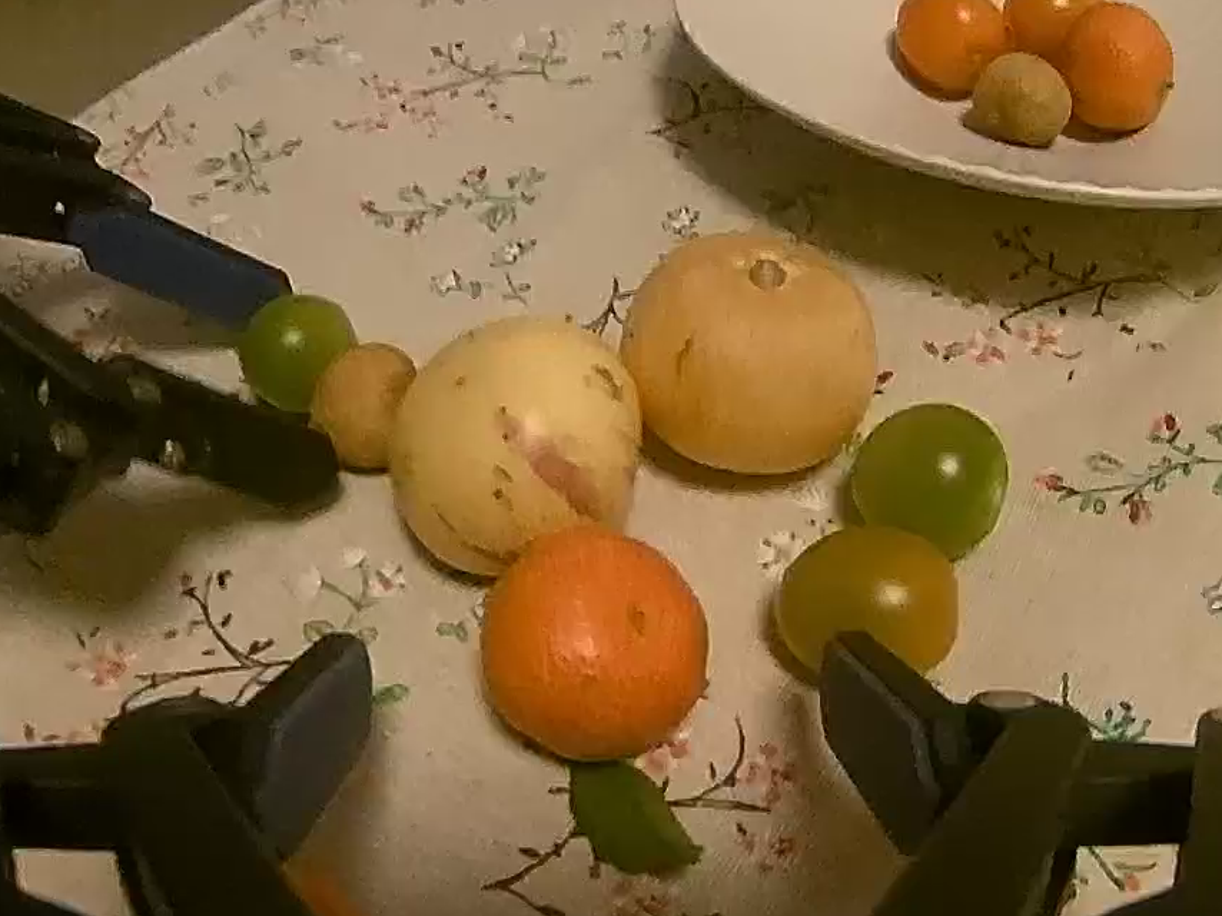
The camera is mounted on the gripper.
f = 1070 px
**If a box is put right beside the green fruit at (x=929, y=473) on its left-hand side in the picture, is it horizontally closer to the orange at (x=595, y=640) than the green fruit at (x=929, y=473) is?**
yes

**If I exchange the positions of the orange at (x=595, y=640) and the green fruit at (x=929, y=473), which way does the green fruit at (x=929, y=473) travel in this photo, right or left?**
left

**Calling sorted(objects, key=lambda o: o.y) on pixel coordinates with y pointing down, which is last, the orange at (x=595, y=640) or the green fruit at (x=929, y=473)?**
the orange

